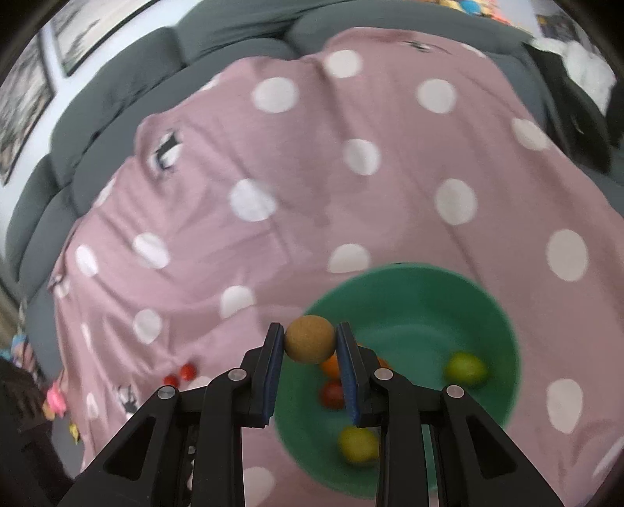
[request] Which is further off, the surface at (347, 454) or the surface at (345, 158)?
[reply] The surface at (345, 158)
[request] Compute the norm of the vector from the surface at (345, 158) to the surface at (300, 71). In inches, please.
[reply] 7.0 inches
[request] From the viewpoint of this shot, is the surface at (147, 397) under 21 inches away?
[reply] Yes
